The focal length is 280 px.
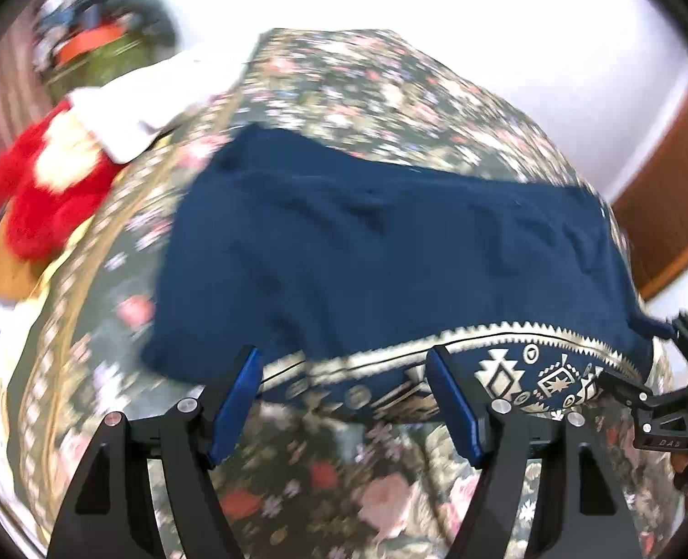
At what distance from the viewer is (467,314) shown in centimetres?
15.0

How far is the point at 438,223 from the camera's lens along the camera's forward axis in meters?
0.171

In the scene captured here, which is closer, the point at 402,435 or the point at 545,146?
the point at 402,435

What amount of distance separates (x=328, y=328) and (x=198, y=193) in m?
0.114

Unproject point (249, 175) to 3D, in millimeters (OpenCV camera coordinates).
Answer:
(-63, -69, 169)

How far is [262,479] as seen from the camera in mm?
127

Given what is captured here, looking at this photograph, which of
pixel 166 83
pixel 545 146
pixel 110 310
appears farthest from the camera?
pixel 545 146

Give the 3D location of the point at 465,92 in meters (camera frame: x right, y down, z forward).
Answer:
(0.263, -0.402, 0.463)

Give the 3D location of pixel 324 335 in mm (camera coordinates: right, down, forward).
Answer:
(-10, 29, 147)

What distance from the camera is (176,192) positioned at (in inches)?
7.50

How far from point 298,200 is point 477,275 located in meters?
0.122

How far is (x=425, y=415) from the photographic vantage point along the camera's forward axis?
148 mm

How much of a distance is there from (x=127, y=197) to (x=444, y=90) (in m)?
0.572

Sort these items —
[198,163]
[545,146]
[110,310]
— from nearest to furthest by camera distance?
[110,310] → [198,163] → [545,146]

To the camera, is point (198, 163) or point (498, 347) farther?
point (198, 163)

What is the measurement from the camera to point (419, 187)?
18.0 centimetres

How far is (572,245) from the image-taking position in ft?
0.625

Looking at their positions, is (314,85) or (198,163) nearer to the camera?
(198,163)

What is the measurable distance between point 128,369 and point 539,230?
0.956ft

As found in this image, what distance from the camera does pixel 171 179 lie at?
0.650 feet

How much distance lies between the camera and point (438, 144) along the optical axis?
0.286 metres

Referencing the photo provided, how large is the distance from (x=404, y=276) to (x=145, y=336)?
6.13 inches

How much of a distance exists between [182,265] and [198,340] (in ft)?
0.136
